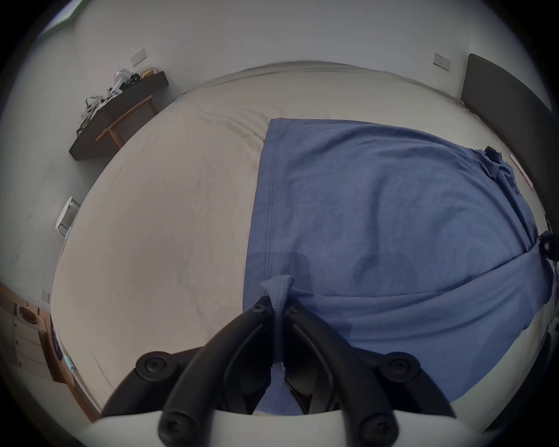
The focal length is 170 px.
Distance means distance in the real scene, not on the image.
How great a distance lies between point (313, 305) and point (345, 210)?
8.8cm

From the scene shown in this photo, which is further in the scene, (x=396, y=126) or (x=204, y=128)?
(x=204, y=128)

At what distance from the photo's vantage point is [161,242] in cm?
15.7

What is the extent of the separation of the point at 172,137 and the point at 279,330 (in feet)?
1.446

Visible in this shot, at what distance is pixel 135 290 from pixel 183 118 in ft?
1.578

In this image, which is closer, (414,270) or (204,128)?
(414,270)

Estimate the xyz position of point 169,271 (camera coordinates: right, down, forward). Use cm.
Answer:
(-10.8, 4.7, 13.7)

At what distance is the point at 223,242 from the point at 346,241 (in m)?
0.107

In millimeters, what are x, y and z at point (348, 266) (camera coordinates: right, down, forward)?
(52, 32, 118)

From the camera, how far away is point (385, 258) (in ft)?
0.383

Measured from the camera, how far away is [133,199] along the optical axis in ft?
0.698

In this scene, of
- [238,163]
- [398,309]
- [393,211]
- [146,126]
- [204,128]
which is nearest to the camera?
[398,309]

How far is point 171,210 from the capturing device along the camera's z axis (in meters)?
0.180

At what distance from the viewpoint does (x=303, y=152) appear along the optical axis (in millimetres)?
201

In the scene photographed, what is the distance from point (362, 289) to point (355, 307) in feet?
0.047

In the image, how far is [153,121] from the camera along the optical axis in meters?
0.504

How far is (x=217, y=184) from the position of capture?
19.0 cm

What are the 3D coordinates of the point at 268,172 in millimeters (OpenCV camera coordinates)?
(-13, -58, 188)

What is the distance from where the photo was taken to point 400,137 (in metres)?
0.203

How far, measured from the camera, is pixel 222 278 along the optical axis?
129 mm

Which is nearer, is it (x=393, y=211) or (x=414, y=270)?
(x=414, y=270)

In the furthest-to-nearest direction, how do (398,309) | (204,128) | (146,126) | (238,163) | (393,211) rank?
(146,126)
(204,128)
(238,163)
(393,211)
(398,309)

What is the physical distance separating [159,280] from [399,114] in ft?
1.671
